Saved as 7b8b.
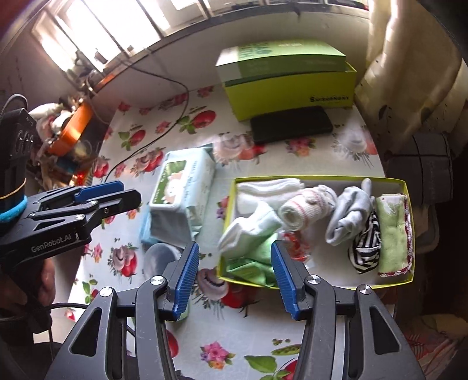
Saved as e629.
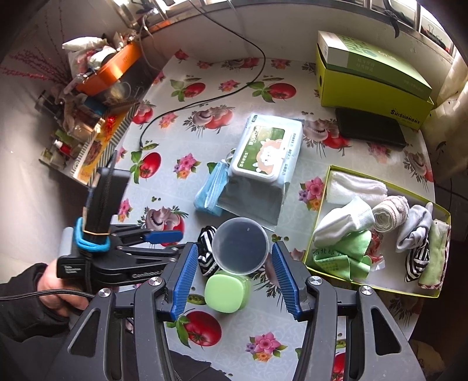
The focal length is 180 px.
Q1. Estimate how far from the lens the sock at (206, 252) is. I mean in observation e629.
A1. around 25.2 cm

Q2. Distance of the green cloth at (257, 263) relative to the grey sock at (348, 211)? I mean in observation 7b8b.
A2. around 13.2 cm

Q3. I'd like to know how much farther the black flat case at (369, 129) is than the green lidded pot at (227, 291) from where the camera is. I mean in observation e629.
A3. around 6.7 cm

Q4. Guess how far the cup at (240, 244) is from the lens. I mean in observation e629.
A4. around 21.2 cm

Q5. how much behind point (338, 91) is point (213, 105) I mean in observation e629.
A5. around 12.9 cm

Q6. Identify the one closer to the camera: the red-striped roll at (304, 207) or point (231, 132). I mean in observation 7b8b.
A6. the red-striped roll at (304, 207)

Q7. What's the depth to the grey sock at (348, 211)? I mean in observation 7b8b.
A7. around 19.2 cm

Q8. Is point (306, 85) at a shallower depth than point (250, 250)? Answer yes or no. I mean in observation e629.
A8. no

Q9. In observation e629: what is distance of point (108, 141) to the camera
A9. around 49.5 cm

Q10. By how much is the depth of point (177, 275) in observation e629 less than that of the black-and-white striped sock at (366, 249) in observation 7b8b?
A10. 9.3 cm

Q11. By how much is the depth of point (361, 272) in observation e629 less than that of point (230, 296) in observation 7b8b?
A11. 7.2 cm

